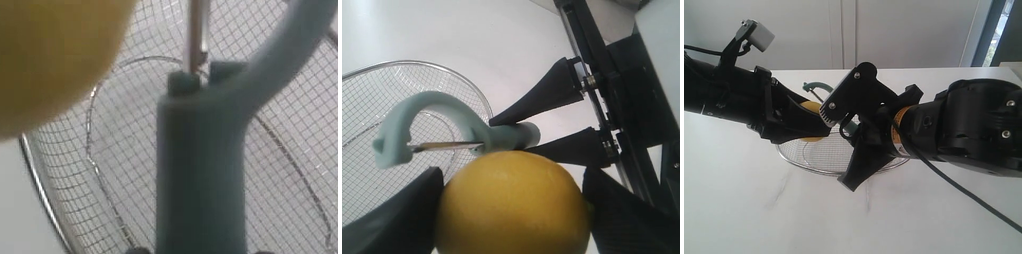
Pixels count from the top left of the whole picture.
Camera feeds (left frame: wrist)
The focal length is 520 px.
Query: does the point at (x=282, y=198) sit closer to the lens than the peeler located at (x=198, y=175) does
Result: no
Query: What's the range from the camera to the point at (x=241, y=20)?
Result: approx. 35.5 cm
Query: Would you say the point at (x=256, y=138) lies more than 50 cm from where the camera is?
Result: no
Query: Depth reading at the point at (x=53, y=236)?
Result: approx. 28.4 cm
